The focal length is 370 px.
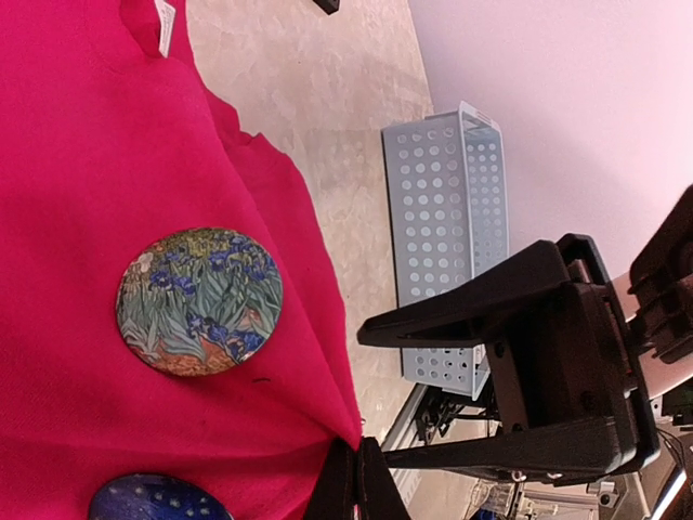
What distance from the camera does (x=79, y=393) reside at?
0.07m

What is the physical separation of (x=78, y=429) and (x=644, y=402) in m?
0.18

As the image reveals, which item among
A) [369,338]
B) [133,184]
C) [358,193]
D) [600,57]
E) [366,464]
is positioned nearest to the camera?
[366,464]

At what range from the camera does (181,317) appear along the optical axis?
0.08 meters

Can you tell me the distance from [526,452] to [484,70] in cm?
53.6

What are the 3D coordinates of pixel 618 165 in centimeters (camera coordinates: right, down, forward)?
(39.9, -13.4, 43.9)

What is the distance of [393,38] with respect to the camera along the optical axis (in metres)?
0.39

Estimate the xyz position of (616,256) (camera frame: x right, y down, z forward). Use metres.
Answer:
(0.428, -0.001, 0.490)

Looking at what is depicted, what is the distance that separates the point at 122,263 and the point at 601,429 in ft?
0.51

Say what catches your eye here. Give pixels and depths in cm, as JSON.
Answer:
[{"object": "garment", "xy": [130, 163], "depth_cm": 10.6}, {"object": "basket", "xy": [448, 238], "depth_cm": 33.5}]

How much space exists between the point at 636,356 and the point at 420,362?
0.28 meters

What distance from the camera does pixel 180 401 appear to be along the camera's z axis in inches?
3.22

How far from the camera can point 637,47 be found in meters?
0.35

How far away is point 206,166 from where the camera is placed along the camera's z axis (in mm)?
114

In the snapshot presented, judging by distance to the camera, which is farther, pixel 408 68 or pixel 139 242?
pixel 408 68

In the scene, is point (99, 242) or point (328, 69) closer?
point (99, 242)

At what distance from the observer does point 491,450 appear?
0.325ft

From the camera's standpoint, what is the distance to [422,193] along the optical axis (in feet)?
1.12
